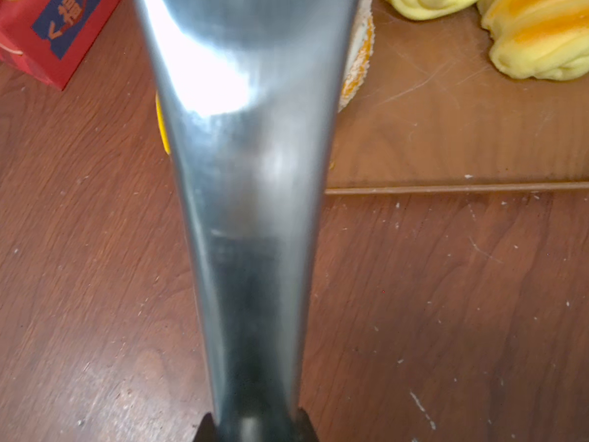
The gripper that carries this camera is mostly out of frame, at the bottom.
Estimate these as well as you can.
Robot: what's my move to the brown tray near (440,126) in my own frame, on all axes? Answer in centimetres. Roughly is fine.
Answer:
10 cm to the right, 6 cm up, 14 cm forward
